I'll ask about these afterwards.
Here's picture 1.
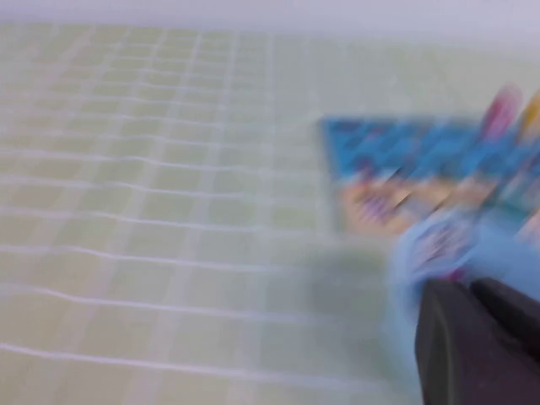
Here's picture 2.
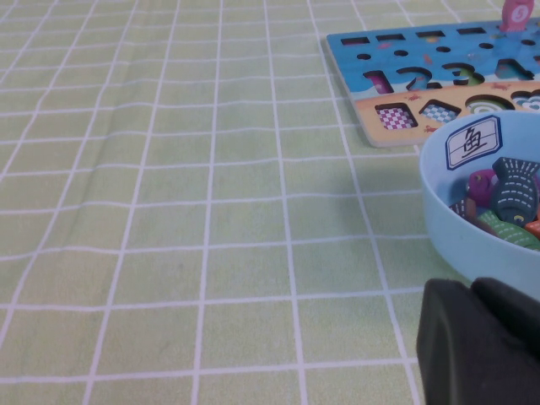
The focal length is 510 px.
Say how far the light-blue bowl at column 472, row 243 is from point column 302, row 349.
about 9.2cm
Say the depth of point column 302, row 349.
about 23.9cm
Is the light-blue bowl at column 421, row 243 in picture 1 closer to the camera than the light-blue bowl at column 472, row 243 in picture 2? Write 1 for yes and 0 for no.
0
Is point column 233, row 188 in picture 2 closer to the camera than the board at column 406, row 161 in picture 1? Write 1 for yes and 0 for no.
1
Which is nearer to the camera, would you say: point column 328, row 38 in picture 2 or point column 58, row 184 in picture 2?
point column 58, row 184 in picture 2
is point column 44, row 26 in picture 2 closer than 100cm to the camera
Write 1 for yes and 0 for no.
1
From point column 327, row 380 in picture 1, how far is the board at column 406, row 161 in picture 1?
about 24.5cm
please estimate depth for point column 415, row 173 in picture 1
about 43.9cm
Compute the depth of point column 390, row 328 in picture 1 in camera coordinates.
about 28.7cm
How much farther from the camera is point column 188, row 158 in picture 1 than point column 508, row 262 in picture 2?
20.5cm
